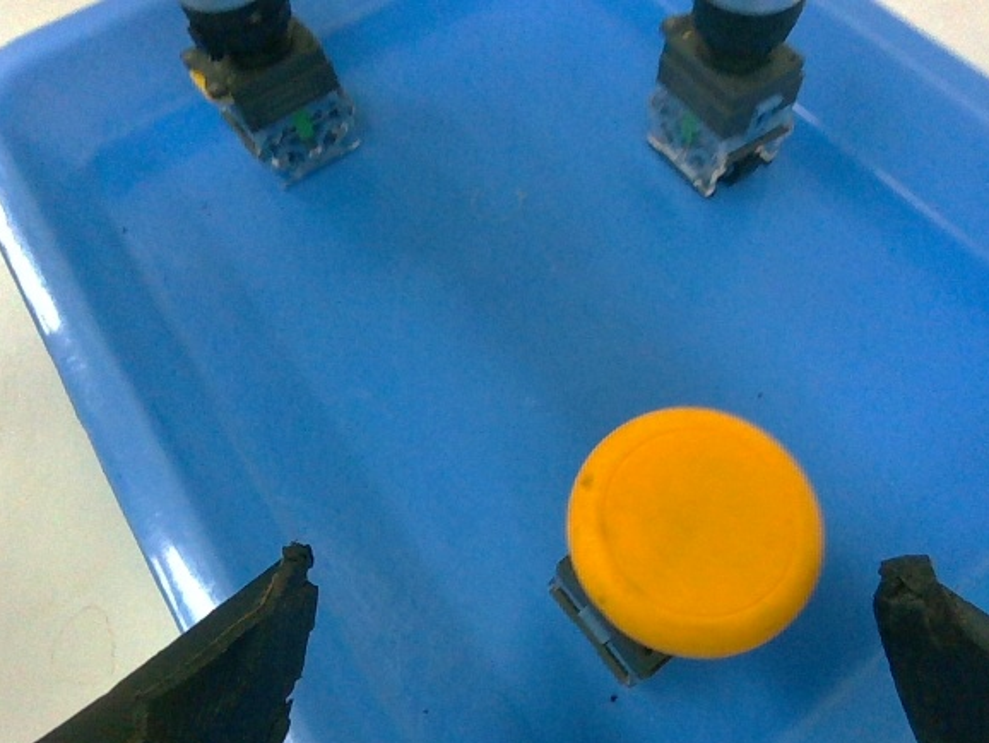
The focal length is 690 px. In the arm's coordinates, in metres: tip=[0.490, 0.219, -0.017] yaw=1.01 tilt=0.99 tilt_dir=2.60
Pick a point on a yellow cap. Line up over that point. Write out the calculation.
Yellow cap: at (693, 533)
Where the gripper would land: (586, 582)
Offset right in the image ≈ 0.015 m
Offset up in the image ≈ 0.006 m
Image right, in the arm's axes = (cos(yaw), sin(yaw)) = (cos(1.01), sin(1.01)) = (0.532, 0.847)
Image up, in the arm's axes = (-sin(yaw), cos(yaw)) = (-0.847, 0.532)
Move = offset right × image right + offset up × image up = 0.015 × (0.532, 0.847) + 0.006 × (-0.847, 0.532) = (0.003, 0.016) m
Goal = tip + move = (0.490, 0.219) + (0.003, 0.016) = (0.493, 0.235) m
Length of the move = √(0.003² + 0.016²) = 0.016 m
Lined up before the move (within 0.02 m)? 0.016 < 0.02, so yes
